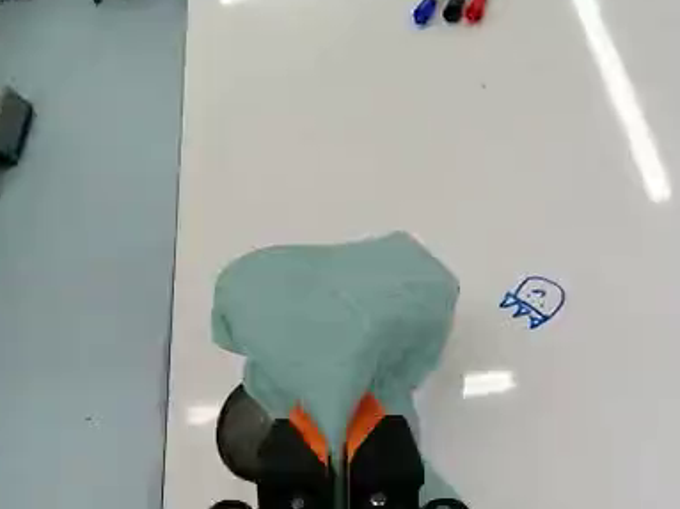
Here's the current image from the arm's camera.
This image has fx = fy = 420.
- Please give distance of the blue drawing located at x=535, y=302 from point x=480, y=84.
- 0.238 m
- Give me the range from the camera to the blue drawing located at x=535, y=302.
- 0.332 m
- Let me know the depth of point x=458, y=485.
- 0.279 m
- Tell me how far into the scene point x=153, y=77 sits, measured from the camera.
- 2.046 m
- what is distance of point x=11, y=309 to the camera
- 1.613 m
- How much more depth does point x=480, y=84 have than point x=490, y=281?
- 0.106 m
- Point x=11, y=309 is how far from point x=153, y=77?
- 1.168 m
